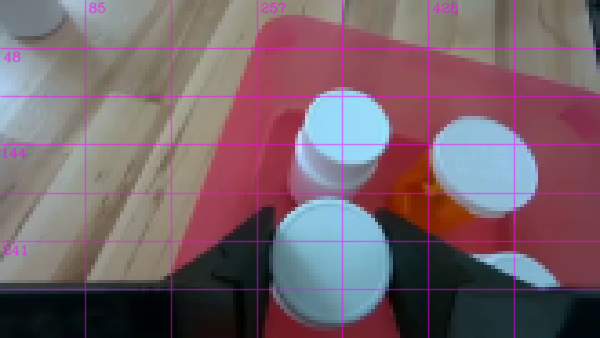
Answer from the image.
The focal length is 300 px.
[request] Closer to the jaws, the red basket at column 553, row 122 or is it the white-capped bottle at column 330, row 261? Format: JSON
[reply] {"answer": "white-capped bottle"}
